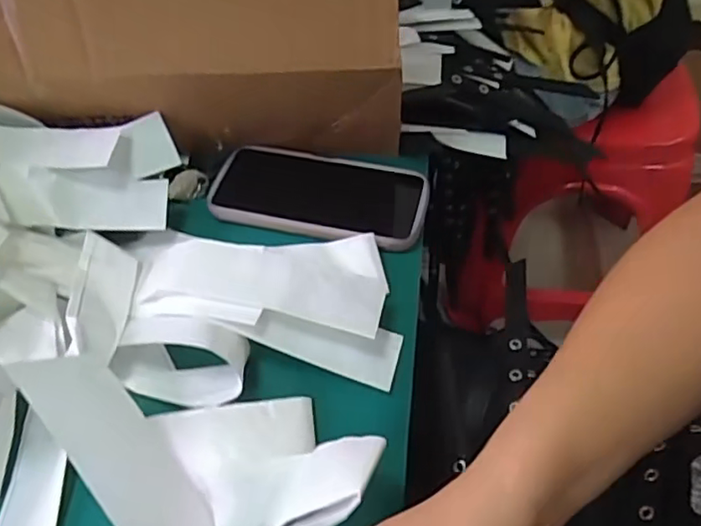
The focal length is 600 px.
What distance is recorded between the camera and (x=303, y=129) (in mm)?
499

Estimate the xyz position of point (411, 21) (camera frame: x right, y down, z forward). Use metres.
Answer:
(0.065, -0.258, 0.639)

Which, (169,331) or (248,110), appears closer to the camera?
(169,331)

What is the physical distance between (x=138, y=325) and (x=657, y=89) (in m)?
0.842

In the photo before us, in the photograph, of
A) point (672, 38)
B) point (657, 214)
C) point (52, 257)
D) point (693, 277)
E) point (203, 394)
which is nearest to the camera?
point (693, 277)

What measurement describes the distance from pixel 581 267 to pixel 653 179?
61.5 cm

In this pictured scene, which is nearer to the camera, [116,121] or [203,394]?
[203,394]

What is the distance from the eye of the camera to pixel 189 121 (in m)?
0.491

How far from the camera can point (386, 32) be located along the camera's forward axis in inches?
17.18

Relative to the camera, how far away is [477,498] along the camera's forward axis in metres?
0.246

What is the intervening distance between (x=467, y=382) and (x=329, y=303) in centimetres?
17.8

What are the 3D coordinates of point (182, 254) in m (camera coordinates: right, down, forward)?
(-0.118, -0.006, 0.419)

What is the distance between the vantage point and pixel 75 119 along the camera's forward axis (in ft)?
1.583

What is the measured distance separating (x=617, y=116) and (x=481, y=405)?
0.590m

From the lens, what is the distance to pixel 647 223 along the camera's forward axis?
103.9cm

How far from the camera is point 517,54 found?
794 millimetres

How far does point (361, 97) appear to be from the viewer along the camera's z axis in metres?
0.463

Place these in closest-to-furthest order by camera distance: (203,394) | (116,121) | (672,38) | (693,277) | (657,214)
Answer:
1. (693,277)
2. (203,394)
3. (116,121)
4. (672,38)
5. (657,214)

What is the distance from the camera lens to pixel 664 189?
3.161ft

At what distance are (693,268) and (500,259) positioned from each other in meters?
0.698

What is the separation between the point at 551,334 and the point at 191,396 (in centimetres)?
94.9

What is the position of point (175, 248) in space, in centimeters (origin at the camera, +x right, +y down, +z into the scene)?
(-12.6, -1.1, 42.8)

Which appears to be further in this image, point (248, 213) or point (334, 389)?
point (248, 213)
